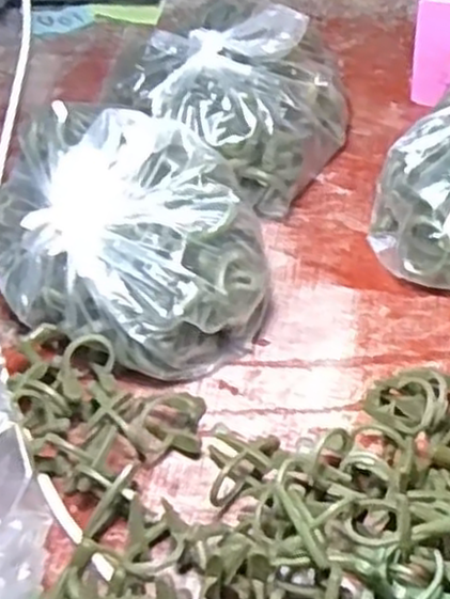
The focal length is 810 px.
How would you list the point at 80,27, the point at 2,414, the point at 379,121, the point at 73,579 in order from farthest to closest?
the point at 80,27, the point at 379,121, the point at 2,414, the point at 73,579

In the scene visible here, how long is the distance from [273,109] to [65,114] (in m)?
0.094

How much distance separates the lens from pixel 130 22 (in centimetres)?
51.1

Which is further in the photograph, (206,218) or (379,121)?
(379,121)

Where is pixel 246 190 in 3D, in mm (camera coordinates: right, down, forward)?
(10, -52, 382)

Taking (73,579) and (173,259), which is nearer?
(73,579)

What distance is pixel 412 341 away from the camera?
348 mm

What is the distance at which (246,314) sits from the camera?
333mm

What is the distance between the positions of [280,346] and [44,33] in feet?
0.932

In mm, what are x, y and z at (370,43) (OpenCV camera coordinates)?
(90, -158, 482)

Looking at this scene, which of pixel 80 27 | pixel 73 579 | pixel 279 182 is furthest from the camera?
pixel 80 27

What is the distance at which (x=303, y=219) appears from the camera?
0.396m

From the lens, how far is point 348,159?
16.52 inches

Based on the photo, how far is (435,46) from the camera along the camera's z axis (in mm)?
407

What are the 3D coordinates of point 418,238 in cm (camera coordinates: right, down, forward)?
(8.5, -2.7, 34.8)

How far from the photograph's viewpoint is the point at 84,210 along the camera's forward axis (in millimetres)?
330

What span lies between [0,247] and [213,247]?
10.1 centimetres

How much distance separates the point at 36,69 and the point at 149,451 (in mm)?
271

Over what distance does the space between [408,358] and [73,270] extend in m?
0.144

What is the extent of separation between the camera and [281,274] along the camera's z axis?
14.80 inches

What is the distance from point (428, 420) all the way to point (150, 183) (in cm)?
14.4

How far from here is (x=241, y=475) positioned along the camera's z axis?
312mm
